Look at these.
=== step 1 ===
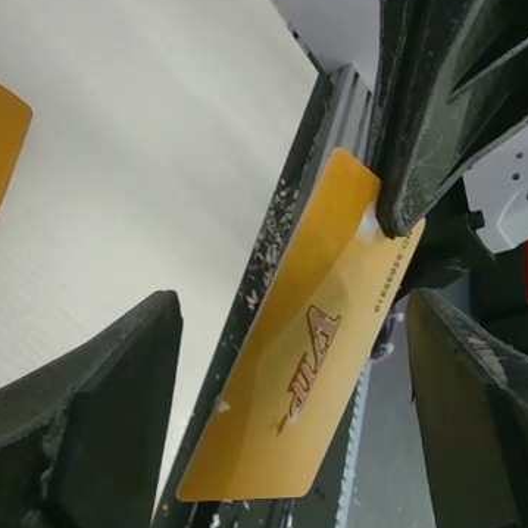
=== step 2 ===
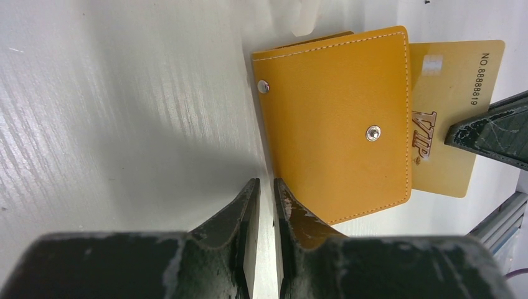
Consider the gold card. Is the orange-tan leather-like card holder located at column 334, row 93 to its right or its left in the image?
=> Left.
